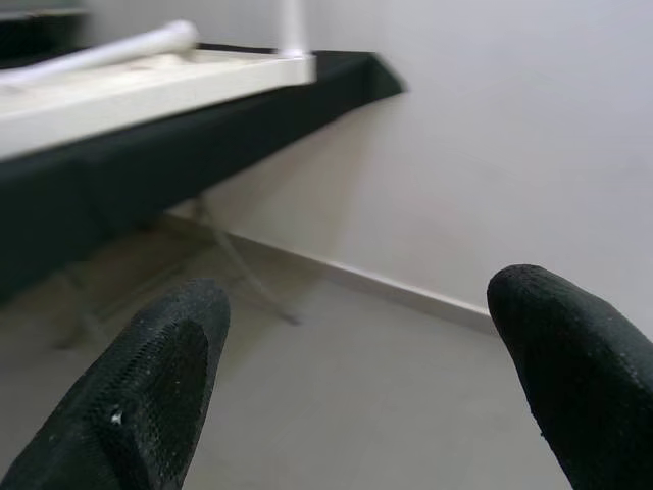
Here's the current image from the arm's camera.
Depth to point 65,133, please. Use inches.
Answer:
About 16.8 in.
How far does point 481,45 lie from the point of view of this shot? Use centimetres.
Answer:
About 78.5 cm.
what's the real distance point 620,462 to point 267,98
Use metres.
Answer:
About 0.621 m.
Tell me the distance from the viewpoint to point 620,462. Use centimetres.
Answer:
About 6.3 cm.
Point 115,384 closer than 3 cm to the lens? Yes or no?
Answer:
No.
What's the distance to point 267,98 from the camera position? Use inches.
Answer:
About 24.3 in.
